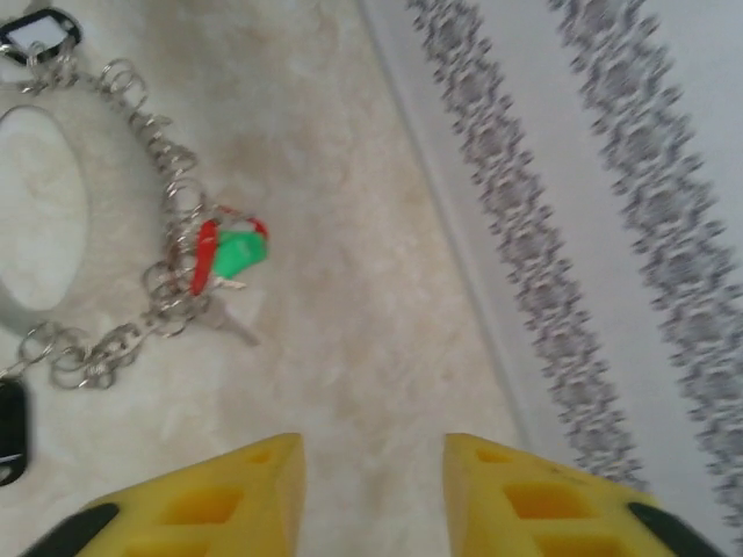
Question: Lateral offset, tool tip to the black tag at (14, 400)? Round it.
Answer: Left 17 centimetres

Question: Would you say the red-tagged key at (210, 231) is left or right of the gripper?
Answer: Left

Question: how far left-right is the green tag at (240, 250) relative to the hand
Round it.
Answer: Left 9 centimetres

Question: Can you confirm the silver key at (215, 318) lies to the right of the end effector? True or false?
Answer: False

Question: Along the gripper's pointing direction, how far is the fingertip plane from the black tag at (14, 400)? Round it.
Answer: 10 centimetres

